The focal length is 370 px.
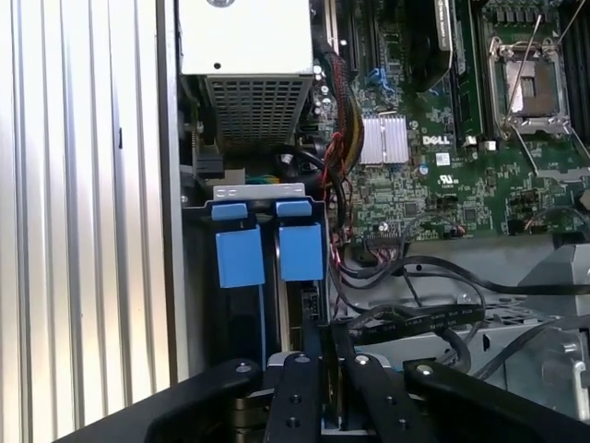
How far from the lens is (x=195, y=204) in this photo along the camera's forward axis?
188 mm

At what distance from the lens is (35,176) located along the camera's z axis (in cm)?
30.5

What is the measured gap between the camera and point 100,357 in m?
0.30

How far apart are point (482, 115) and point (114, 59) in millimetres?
334

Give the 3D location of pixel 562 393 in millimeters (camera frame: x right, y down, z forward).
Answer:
(147, 91, 197)

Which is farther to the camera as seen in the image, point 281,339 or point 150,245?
point 150,245

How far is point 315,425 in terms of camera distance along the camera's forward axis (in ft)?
0.24

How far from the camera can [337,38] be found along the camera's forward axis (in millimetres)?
323

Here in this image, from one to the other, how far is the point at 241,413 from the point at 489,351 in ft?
0.70

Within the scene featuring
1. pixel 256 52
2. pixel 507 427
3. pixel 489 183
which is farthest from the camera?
pixel 489 183

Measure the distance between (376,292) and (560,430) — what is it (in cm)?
25.6

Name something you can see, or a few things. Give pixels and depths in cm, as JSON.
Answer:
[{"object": "motherboard", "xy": [434, 139], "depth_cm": 33.6}]

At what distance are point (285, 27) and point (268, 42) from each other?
0.01m

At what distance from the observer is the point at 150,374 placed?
0.31 m

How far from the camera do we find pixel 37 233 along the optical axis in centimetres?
30.1

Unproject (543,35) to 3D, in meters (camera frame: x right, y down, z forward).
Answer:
(0.247, -0.189, 0.357)

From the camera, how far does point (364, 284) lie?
32.3 cm

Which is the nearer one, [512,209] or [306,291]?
[306,291]
